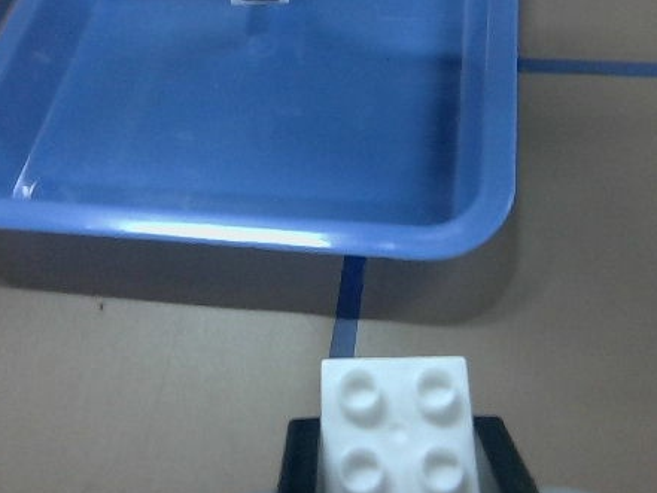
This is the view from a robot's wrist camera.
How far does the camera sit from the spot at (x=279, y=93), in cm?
Somewhere near 35.8 centimeters.
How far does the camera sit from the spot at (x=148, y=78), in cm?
Somewhere near 37.4 centimeters.
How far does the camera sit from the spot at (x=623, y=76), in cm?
Somewhere near 33.9 centimeters.
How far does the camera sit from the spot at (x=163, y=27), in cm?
Somewhere near 39.3 centimeters.
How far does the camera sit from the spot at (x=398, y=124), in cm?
Somewhere near 33.9 centimeters.
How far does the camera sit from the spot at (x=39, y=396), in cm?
Somewhere near 29.2 centimeters.
